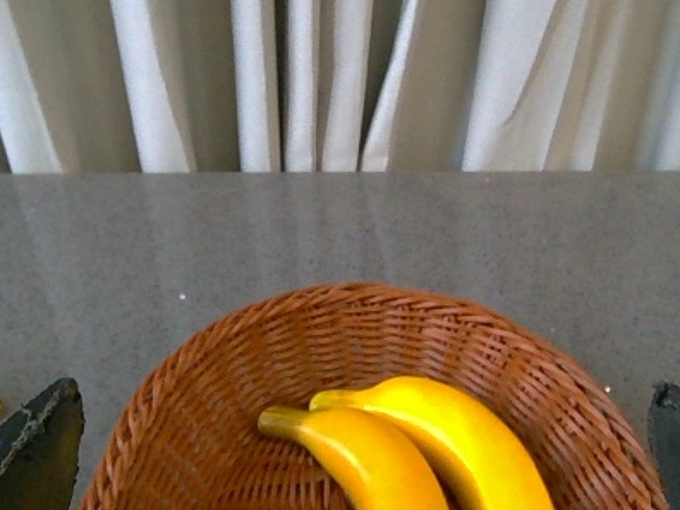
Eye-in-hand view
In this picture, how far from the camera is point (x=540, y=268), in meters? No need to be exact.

Roughly 0.53 m.

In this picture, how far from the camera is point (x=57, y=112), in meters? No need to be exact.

Roughly 0.63 m.

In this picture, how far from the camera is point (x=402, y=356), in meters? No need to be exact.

Roughly 0.40 m.

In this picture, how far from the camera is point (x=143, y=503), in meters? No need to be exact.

Roughly 0.30 m.

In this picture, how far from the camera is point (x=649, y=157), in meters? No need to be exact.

Roughly 0.68 m.

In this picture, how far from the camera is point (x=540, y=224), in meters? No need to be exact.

Roughly 0.59 m.

